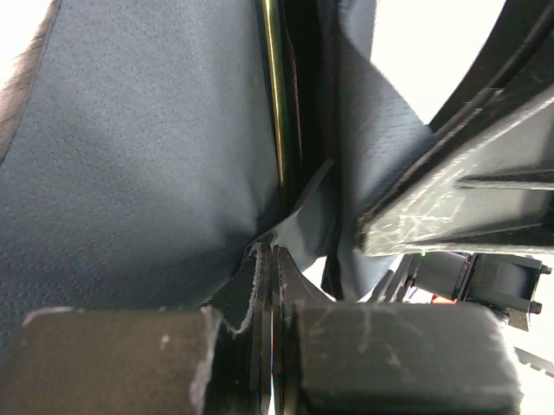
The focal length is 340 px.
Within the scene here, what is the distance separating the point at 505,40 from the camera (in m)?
0.111

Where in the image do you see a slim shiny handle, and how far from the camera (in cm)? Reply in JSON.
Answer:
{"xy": [275, 104], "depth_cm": 13.1}

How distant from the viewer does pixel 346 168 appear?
106 millimetres

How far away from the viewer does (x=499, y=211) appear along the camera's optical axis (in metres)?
0.116

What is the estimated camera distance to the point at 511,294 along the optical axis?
14.53 inches

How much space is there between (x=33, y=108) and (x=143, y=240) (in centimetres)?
4.4

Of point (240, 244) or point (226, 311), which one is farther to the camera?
point (240, 244)

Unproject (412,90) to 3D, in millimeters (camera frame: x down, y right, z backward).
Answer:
(-97, 109, -274)

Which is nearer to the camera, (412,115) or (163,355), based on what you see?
(163,355)

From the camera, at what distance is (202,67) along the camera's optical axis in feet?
0.324

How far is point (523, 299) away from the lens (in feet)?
1.181

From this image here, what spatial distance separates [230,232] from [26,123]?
0.076 m

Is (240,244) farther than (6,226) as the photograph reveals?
Yes

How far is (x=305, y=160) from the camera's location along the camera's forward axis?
0.526 feet

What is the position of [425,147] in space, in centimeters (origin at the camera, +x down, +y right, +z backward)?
(-1.9, 4.5, -10.3)

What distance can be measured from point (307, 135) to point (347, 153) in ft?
0.172

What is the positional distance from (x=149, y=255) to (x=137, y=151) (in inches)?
1.28

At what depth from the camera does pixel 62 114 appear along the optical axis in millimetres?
74
